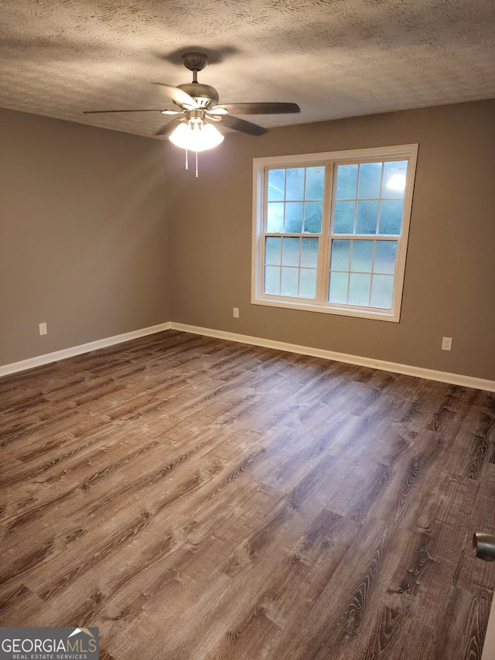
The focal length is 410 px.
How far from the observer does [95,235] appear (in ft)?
15.5

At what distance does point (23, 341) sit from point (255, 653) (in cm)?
373

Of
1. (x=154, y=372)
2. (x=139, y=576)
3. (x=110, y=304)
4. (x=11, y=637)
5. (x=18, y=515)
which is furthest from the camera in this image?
(x=110, y=304)

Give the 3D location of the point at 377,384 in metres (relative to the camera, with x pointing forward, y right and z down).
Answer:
(3.95, 1.25, 0.52)

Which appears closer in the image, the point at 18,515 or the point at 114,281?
the point at 18,515

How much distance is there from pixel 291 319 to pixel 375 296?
39.3 inches

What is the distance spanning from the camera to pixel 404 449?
2820mm

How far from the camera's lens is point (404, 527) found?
209 cm

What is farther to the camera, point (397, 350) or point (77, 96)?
point (397, 350)

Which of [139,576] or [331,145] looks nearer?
[139,576]

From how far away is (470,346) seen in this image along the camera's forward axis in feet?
12.6

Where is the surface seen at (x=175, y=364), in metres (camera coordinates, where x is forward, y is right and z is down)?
(4.40, -0.77, 0.37)

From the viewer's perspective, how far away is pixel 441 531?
206cm

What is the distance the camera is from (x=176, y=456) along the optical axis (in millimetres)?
2693

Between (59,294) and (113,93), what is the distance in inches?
83.6

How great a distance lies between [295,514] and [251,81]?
2.95 m

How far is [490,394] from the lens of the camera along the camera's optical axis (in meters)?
3.74

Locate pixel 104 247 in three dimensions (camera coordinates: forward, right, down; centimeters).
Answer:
(484, -168, -97)

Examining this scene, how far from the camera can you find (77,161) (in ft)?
14.4

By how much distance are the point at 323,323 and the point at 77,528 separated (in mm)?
3288

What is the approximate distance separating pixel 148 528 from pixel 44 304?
308 cm

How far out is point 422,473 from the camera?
100 inches

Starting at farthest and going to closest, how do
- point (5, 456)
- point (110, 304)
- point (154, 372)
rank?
point (110, 304)
point (154, 372)
point (5, 456)
